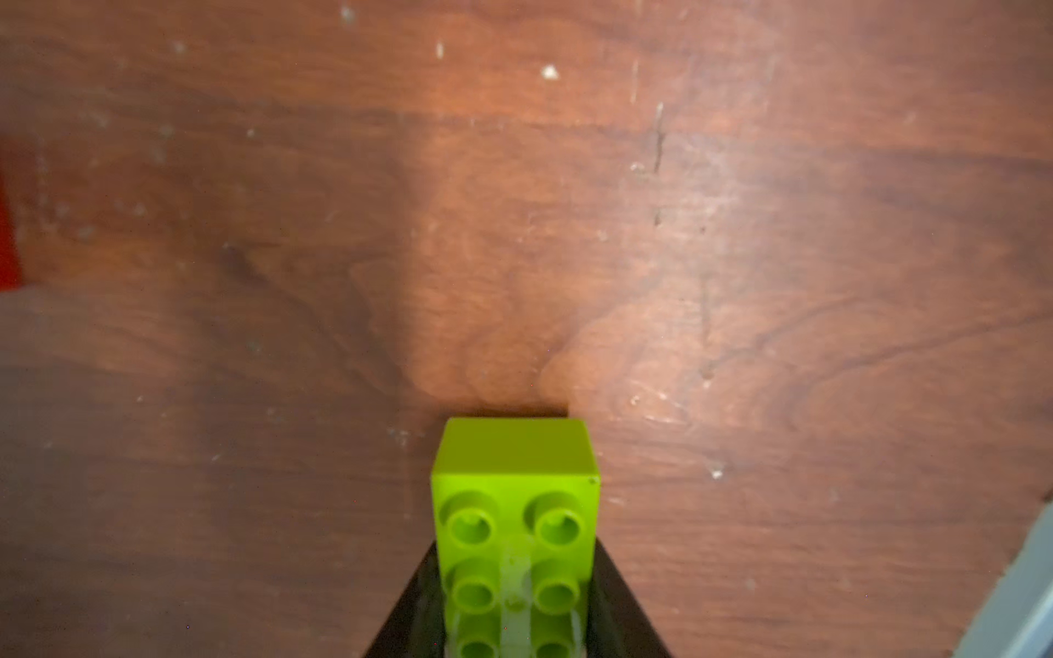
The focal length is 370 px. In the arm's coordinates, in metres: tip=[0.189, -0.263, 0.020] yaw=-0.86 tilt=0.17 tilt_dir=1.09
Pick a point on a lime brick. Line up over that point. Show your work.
Lime brick: at (515, 500)
Going straight down, the gripper lands at: (519, 548)
Gap right in the picture ≈ 0.000 m
Gap up in the picture ≈ 0.028 m
Picture right, in the arm's axes = (cos(yaw), sin(yaw)) = (cos(-0.86), sin(-0.86)) = (0.652, -0.758)
Picture up, in the arm's axes = (-sin(yaw), cos(yaw)) = (0.758, 0.652)
Move = gap right * picture right + gap up * picture up = 0.000 * (0.652, -0.758) + 0.028 * (0.758, 0.652) = (0.021, 0.018) m
Target = tip + move = (0.189, -0.263) + (0.021, 0.018) = (0.210, -0.245) m
Length of the move = sqrt(0.021^2 + 0.018^2) = 0.028 m
Already lined up (within 0.02 m)? 0.028 >= 0.02, so no
